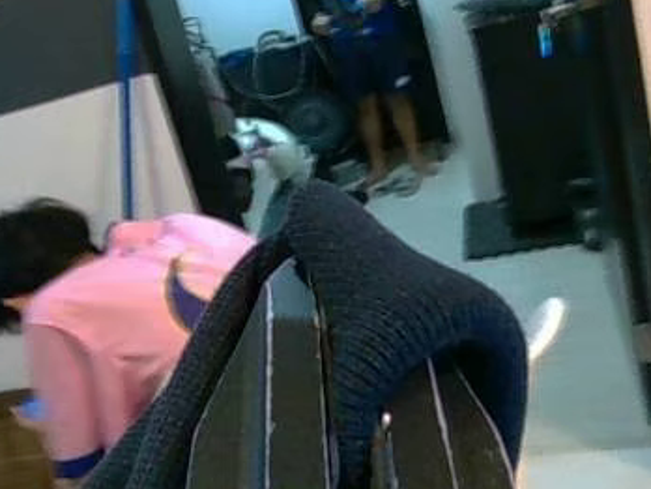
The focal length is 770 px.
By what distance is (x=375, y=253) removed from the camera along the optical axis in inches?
3.76

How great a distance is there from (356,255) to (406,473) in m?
0.03

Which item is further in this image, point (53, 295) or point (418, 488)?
point (53, 295)

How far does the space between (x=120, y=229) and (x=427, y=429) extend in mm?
962

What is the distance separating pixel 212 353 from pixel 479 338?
3.0 centimetres

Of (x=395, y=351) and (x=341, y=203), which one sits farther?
(x=341, y=203)

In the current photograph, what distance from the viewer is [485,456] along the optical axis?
7.1 centimetres

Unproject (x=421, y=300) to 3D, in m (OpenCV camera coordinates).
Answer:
(0.010, 0.006, 0.082)

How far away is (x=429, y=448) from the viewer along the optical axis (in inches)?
2.77

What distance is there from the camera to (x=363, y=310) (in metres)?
0.08

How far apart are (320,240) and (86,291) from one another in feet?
2.94

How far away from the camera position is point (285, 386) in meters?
0.07

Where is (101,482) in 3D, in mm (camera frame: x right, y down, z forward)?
(-28, 30, 97)

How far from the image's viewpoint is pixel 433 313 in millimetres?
81

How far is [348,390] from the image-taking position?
0.07 metres

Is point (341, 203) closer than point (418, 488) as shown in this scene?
No

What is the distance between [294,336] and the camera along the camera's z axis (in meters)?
0.08
